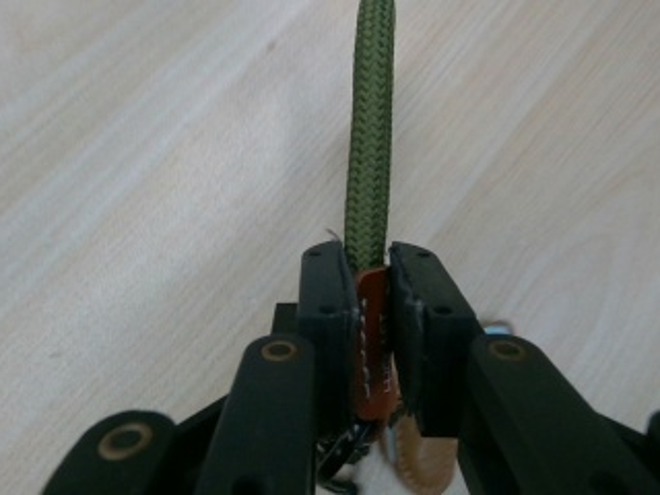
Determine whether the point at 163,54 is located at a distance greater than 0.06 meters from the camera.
yes
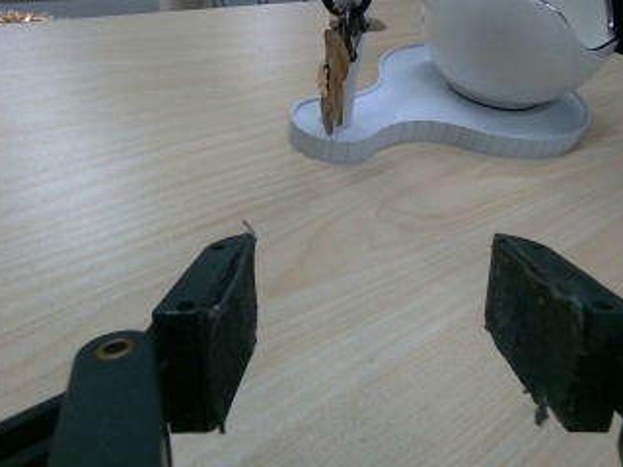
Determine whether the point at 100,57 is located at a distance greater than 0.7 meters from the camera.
no
